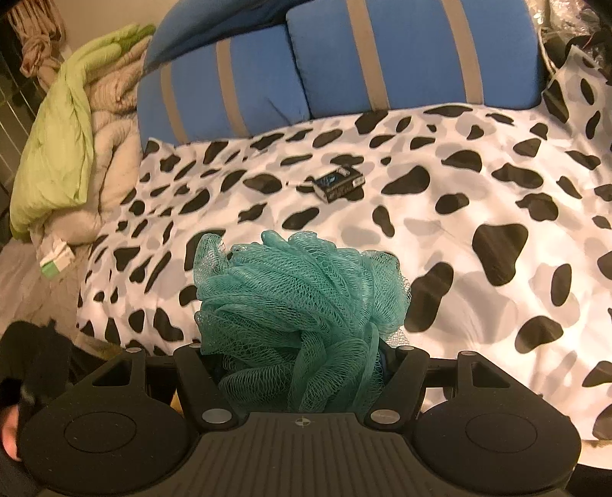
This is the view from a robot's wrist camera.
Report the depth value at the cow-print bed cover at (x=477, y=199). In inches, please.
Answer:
approximately 12.3 in
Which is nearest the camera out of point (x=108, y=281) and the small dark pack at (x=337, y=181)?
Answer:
the small dark pack at (x=337, y=181)
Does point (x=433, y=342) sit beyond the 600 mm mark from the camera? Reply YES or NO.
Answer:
NO
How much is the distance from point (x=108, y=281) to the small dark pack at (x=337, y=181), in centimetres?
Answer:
approximately 55.3 cm
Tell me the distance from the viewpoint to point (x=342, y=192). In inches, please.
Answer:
approximately 17.2 in
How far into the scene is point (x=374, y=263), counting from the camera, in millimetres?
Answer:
approximately 110 mm
